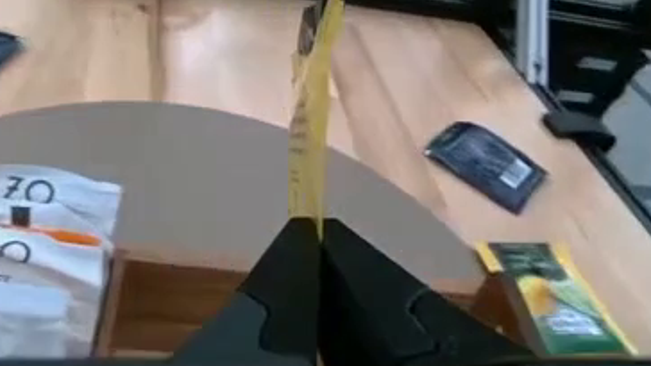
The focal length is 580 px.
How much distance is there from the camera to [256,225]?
319 mm

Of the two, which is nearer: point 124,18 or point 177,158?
point 177,158

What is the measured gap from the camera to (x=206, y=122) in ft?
1.225

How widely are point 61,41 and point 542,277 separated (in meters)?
0.354

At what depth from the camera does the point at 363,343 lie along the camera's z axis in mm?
71

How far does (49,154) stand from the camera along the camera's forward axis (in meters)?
0.312

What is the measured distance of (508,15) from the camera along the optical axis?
1.951ft

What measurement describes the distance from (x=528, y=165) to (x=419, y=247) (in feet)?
0.438

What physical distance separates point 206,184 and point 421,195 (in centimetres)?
13.9

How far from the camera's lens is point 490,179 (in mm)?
404

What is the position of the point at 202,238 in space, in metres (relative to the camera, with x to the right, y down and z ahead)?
(-0.065, 0.029, 0.301)

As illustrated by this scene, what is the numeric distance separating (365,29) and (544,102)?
171 mm

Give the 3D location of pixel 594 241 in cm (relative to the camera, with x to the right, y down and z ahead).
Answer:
(17.2, 3.7, 39.5)

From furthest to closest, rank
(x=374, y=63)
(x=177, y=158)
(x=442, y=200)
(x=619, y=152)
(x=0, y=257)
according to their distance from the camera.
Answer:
1. (x=619, y=152)
2. (x=374, y=63)
3. (x=442, y=200)
4. (x=177, y=158)
5. (x=0, y=257)

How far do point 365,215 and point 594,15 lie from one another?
47.6 cm

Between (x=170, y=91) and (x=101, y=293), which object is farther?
(x=170, y=91)

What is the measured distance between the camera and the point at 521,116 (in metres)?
0.493

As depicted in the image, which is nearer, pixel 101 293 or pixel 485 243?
pixel 101 293

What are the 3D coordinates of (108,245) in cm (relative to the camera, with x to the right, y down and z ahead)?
(-7.7, 2.2, 20.0)

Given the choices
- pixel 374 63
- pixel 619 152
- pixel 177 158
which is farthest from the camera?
pixel 619 152

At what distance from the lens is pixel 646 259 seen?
1.300 feet

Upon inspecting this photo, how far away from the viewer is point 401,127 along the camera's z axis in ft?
1.418

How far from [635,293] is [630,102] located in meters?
2.535
